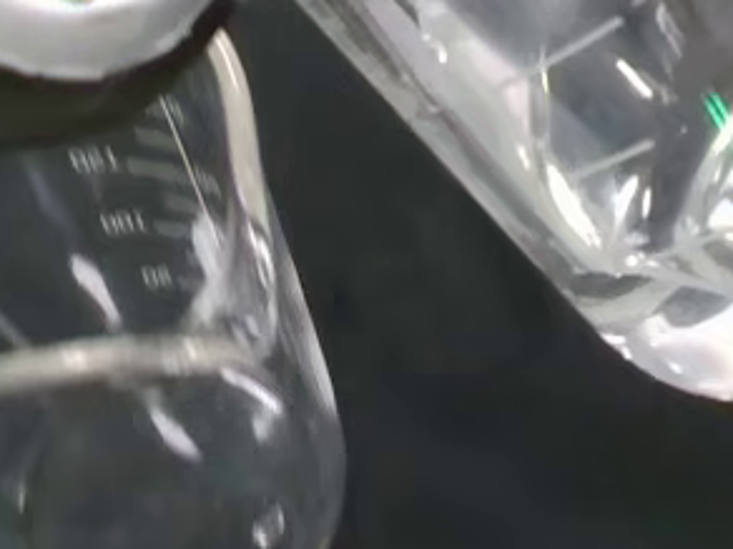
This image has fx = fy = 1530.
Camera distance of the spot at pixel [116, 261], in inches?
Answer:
approx. 12 in
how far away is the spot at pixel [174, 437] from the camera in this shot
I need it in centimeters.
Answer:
approx. 29 cm
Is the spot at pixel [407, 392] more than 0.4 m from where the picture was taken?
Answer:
no
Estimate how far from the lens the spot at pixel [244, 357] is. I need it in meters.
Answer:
approx. 0.29 m
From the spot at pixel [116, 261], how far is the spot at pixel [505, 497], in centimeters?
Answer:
approx. 9 cm
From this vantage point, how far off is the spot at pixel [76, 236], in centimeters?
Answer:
approx. 31 cm
